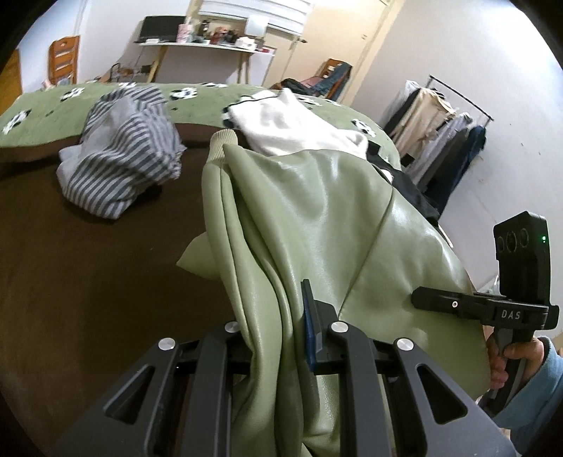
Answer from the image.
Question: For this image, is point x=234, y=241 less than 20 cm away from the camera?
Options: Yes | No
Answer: Yes

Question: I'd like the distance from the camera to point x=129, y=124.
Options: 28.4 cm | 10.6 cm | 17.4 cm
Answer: 28.4 cm

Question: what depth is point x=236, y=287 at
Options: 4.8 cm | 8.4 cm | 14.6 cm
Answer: 8.4 cm

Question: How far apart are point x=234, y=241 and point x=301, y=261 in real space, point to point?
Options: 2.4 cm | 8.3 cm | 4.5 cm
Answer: 4.5 cm

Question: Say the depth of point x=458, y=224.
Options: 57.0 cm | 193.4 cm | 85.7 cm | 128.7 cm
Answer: 128.7 cm

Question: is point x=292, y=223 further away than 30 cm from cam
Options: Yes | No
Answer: No

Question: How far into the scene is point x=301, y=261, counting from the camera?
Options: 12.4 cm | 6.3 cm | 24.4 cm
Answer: 12.4 cm

